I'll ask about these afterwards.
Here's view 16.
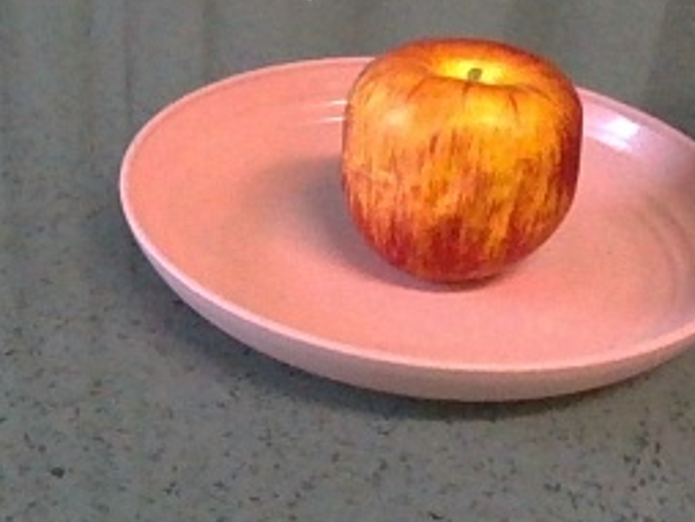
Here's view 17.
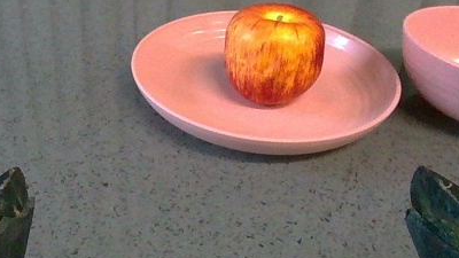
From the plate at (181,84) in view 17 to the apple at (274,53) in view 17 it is nine centimetres.
